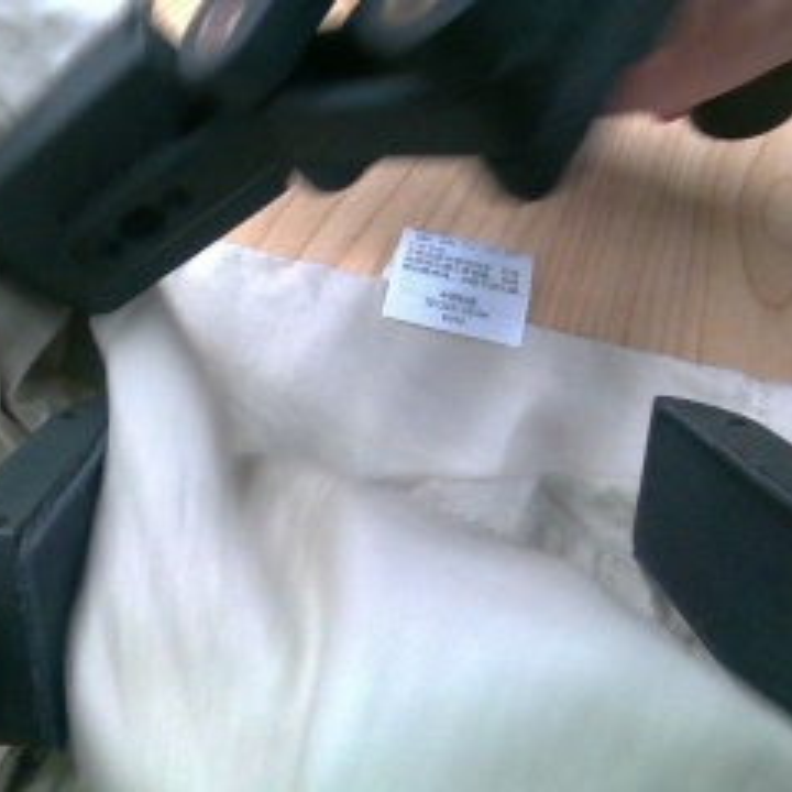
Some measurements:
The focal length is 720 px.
**width of the white label?
[A] 15 millimetres [B] 8 millimetres [C] 30 millimetres [D] 58 millimetres**
[C]

